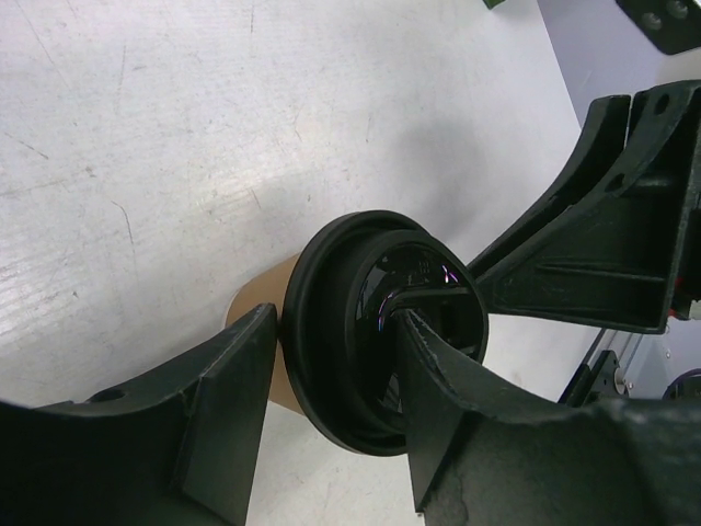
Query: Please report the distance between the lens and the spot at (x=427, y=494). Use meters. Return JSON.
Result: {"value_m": 0.086}
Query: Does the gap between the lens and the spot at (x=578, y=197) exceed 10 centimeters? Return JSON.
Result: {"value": true}
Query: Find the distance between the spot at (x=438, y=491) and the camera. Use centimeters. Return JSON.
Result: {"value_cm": 7.6}
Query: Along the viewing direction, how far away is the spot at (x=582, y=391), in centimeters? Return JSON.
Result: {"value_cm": 44.6}
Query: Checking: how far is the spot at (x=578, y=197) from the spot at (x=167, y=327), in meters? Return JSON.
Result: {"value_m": 0.207}
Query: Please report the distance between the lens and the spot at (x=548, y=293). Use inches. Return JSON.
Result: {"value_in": 7.8}
